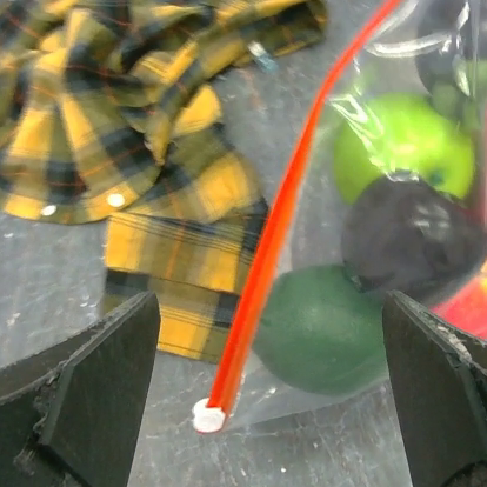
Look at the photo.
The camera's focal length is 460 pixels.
Compared with the jaws, the zip-top bag @ column 462, row 142 is off to the right.
The gap from the gripper tips to the dark green fruit @ column 319, row 341 is around 0.070 m.
The axial distance from the jaws to the zip-top bag @ column 462, row 142 is 0.089 m.
